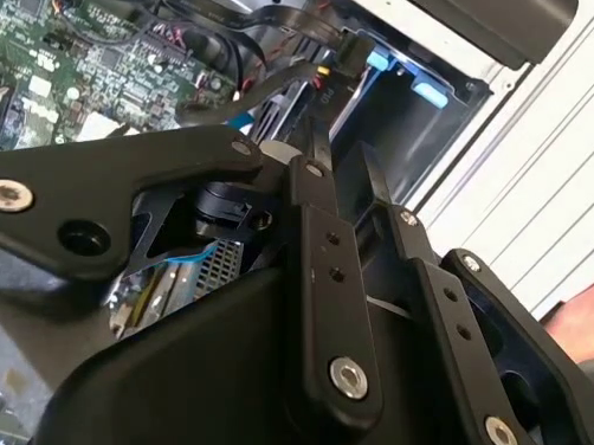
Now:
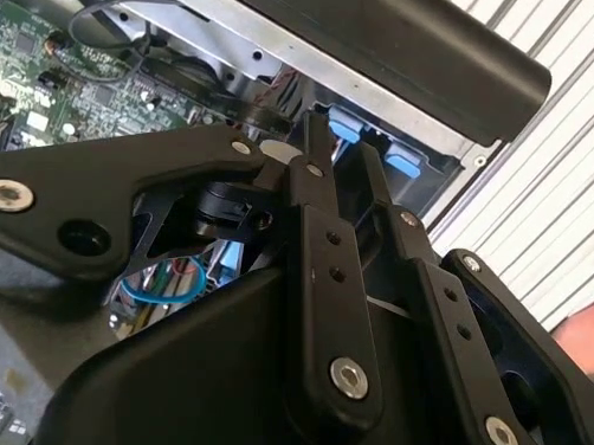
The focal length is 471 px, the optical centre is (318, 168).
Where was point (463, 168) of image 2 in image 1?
[491, 93]
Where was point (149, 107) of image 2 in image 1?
[157, 69]
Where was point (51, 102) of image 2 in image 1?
[55, 66]
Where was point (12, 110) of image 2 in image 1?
[14, 75]
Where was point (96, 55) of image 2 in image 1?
[103, 15]
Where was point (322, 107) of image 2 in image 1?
[350, 32]
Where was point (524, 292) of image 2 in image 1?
[528, 267]
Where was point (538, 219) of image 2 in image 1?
[542, 189]
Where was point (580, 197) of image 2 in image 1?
[583, 166]
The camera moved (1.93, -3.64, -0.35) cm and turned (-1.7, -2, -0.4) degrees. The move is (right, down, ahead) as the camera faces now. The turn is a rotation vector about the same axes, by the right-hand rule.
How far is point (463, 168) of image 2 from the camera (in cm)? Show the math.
In image 1: (491, 93)
Lens distortion: small
With the camera's turn undone = (491, 93) rotated by (1.7, 2, 0.4) degrees = (511, 79)
Disparity in y = 79 - 168 = -89 px
Pixels from centre = 79 - 168 = -89 px
Depth = (focal length × move down - pixels from centre × move ahead) / disparity = (471 × (-3.64) - (-89) × (-0.35)) / (-89) = (-1714.44 - 31.15) / (-89) = -1745.59 / (-89) = 19.6 cm
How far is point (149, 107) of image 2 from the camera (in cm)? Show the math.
In image 1: (157, 69)
Lens distortion: small
With the camera's turn undone = (157, 69) rotated by (1.7, 2, 0.4) degrees = (175, 54)
Disparity in y = 54 - 107 = -53 px
Pixels from centre = 54 - 168 = -114 px
Depth = (focal length × move down - pixels from centre × move ahead) / disparity = (471 × (-3.64) - (-114) × (-0.35)) / (-53) = (-1714.44 - 39.9) / (-53) = -1754.34 / (-53) = 33.1 cm
